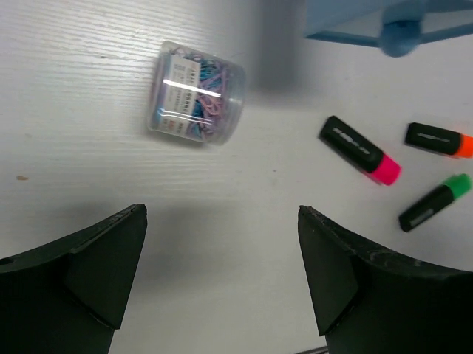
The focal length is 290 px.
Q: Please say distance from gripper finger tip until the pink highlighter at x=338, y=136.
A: approx 0.173 metres
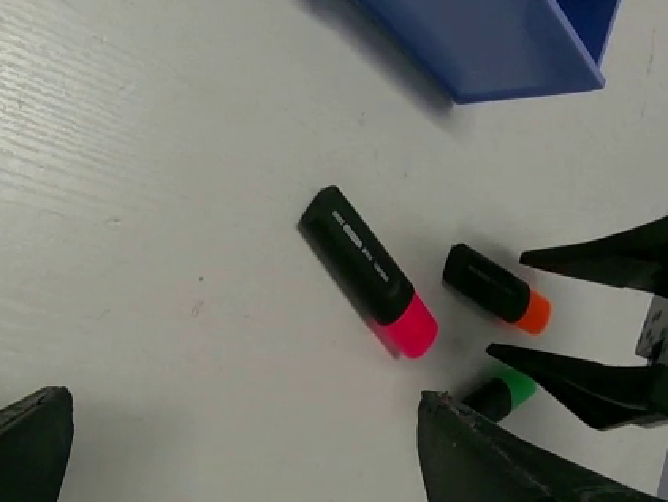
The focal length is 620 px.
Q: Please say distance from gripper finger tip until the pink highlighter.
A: approx 0.151 metres
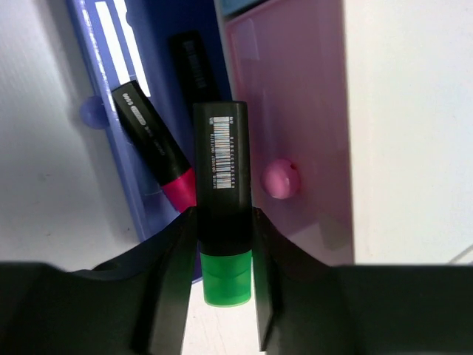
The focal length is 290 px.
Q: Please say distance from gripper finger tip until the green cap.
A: approx 0.030 metres
